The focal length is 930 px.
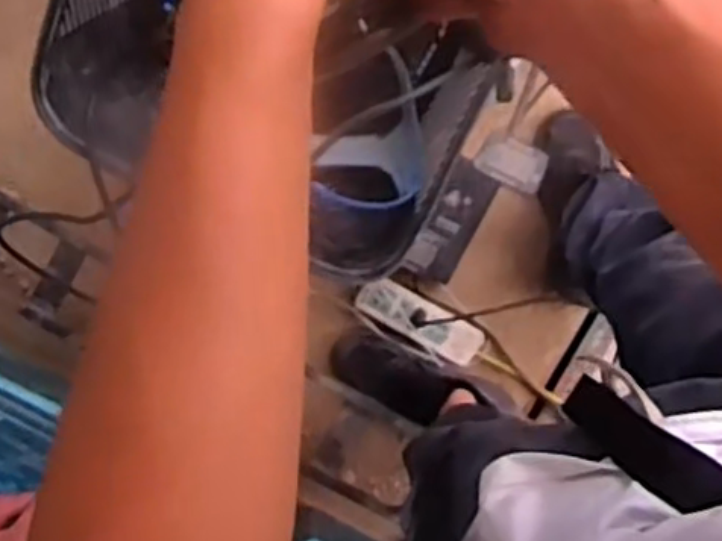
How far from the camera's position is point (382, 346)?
4.256ft

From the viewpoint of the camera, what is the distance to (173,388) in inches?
10.40

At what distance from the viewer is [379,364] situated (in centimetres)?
129.6

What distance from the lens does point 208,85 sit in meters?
0.277

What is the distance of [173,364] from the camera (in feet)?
0.868

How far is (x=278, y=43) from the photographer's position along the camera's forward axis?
0.286 meters

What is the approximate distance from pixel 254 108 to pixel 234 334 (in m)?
0.069

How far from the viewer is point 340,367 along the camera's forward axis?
1329mm

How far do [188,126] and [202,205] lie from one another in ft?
0.084

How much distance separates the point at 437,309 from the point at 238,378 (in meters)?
1.045

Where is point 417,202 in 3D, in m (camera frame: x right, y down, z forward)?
(0.037, -0.048, 0.667)

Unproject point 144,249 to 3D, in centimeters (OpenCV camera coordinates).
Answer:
(-6.6, -0.6, 27.3)

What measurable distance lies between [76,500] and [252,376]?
0.209ft

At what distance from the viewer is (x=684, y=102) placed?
27.3cm

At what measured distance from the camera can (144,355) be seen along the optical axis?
26.5 cm

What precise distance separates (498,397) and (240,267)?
1.114 m

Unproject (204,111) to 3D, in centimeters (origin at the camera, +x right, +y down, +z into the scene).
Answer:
(-4.8, -4.7, 27.5)

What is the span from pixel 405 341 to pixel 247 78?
3.402ft
